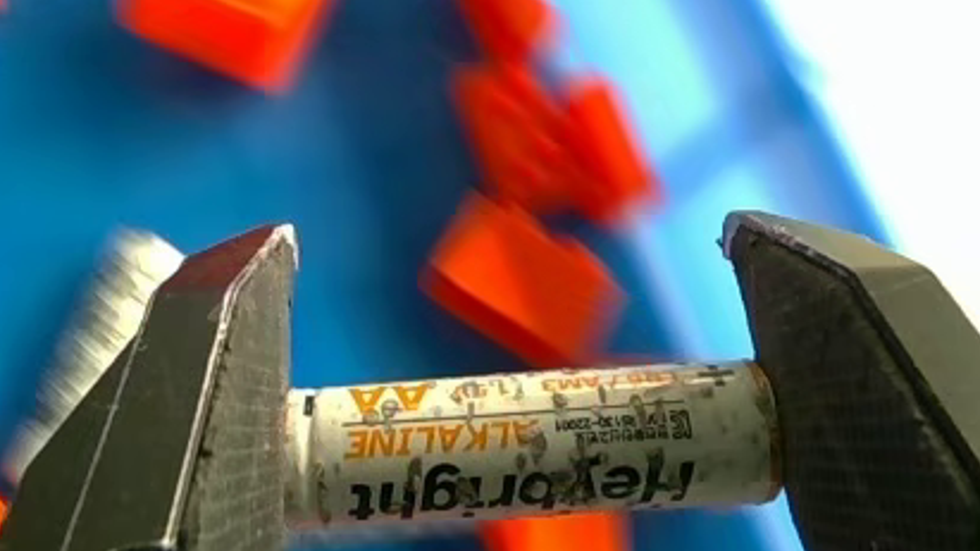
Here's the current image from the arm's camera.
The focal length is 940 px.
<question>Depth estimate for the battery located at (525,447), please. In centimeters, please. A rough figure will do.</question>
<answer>9cm</answer>
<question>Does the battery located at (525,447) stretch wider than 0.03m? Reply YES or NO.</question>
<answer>NO</answer>
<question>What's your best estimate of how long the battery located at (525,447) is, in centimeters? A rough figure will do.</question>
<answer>5cm</answer>
